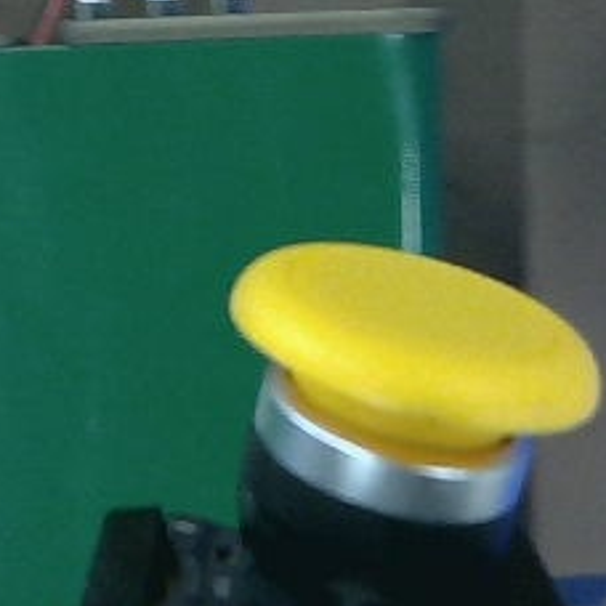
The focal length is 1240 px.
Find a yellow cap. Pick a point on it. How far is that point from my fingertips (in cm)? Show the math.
Where the fingertips would meet: at (308, 586), depth ≈ 16.0 cm
Yellow cap: at (415, 354), depth ≈ 13.1 cm
Ahead = object depth − fingertip depth = 13.1 − 16.0 = -2.9 cm
Right of the fingertips ≈ 0.9 cm
Down from the fingertips ≈ -3.5 cm
Straight-line distance = √(ahead² + right² + down²) = √((-2.9)² + 0.9² + (-3.5)²) = 4.6 cm
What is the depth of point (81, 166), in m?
0.26
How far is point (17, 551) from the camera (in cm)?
26.4
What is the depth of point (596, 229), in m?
0.34
